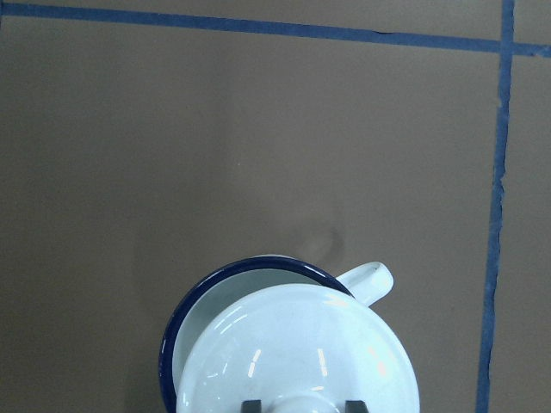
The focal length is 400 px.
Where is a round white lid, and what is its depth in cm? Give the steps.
Position in the image: (294, 354)
Opposite edges: (193, 348), (402, 348)
Apparent size = 402 - 193 = 209 px
Real size ≈ 8.9 cm
Depth = focal length * real size / apparent size = 400 * 8.9 / 209 = 17.0 cm
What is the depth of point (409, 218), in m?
0.301
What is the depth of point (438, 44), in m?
0.306
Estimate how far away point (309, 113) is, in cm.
30.4
